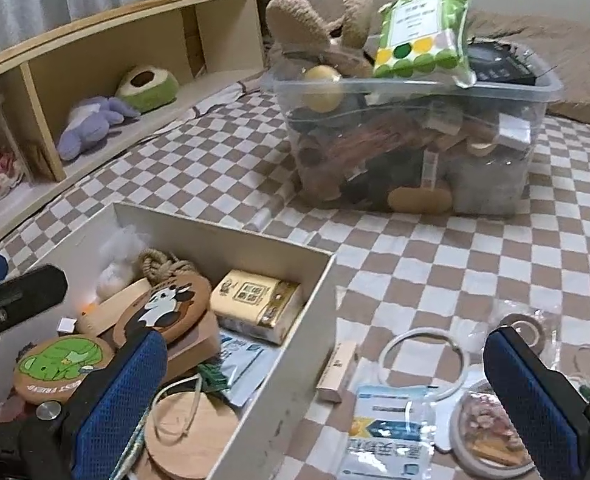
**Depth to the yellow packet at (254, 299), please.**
It's about 30.7cm away.

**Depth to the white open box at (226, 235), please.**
It's about 32.9cm away.

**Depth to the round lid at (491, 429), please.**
It's about 23.1cm away.

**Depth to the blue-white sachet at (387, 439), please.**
It's about 25.2cm away.

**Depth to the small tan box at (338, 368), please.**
It's about 30.4cm away.

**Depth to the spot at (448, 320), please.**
It's about 34.4cm away.

